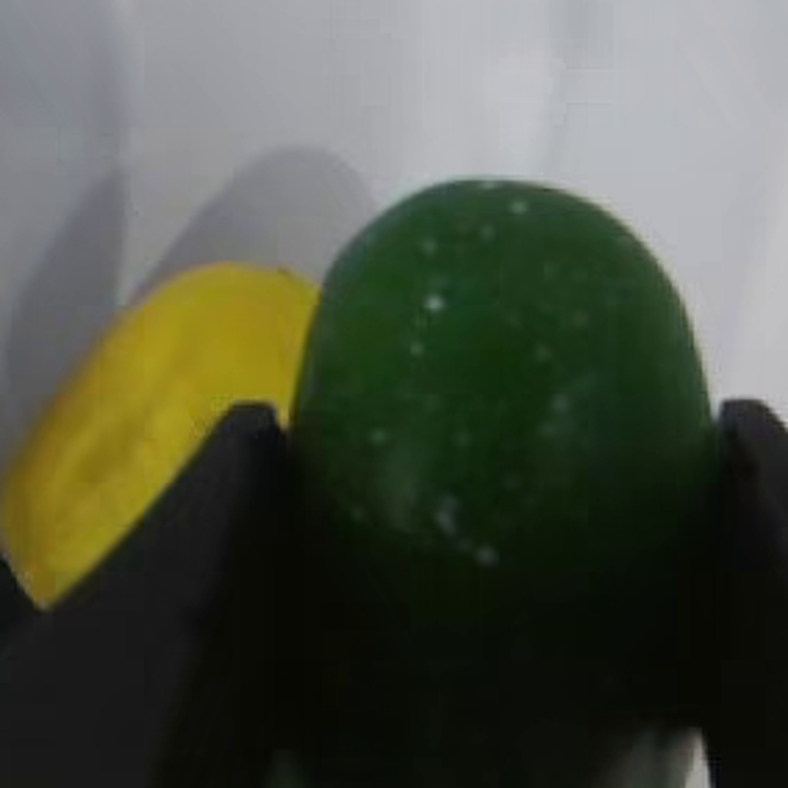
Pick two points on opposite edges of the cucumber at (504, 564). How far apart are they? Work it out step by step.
Physical size: about 3.0 cm
Edge pixels: (297, 546), (687, 580)
Size in the image = sqrt((687 - 297)^2 + (580 - 546)^2) = 391 px
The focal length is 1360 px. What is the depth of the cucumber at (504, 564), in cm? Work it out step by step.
Depth = focal length * physical size / size in the image = 1360 * 3.0 / 391 = 10.4 cm
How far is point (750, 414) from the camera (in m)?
0.11
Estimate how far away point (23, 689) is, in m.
0.08
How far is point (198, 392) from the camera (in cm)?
22.1
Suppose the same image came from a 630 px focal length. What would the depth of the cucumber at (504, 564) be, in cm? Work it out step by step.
Depth = focal length * physical size / size in the image = 630 * 3.0 / 391 = 4.8 cm
